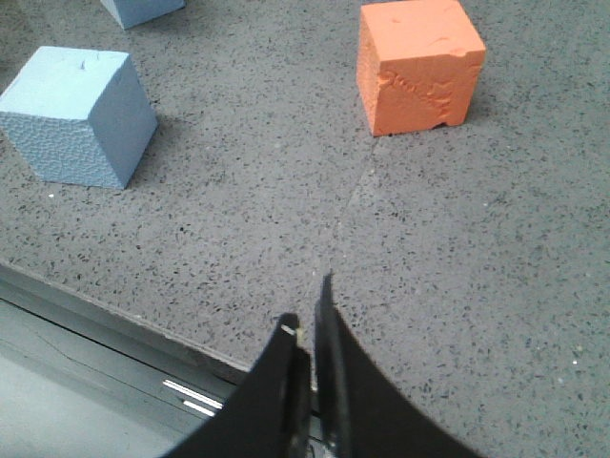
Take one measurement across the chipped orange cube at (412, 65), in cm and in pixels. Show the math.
True span ≈ 8.6 cm
Endpoints: (357, 71), (483, 59)
Span in the image = √((483 - 357)² + (71 - 59)²) = 127 px
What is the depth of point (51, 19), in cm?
42.4
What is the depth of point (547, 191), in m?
0.285
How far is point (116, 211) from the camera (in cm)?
29.2
